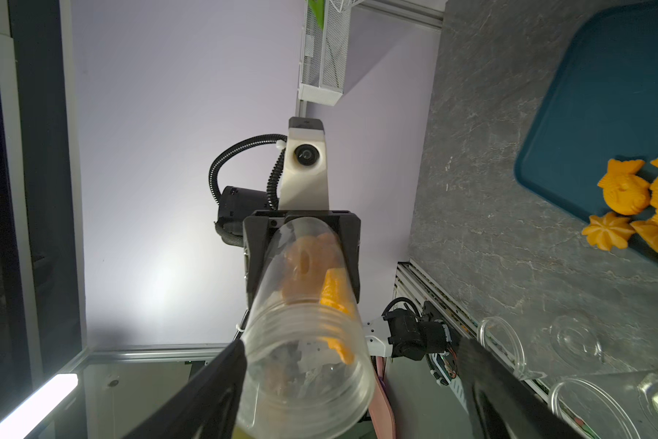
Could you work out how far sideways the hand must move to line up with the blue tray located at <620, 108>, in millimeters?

310 millimeters to the right

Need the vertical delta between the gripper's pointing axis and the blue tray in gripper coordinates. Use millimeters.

62 millimeters up

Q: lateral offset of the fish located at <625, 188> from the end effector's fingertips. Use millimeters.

291 millimeters to the right

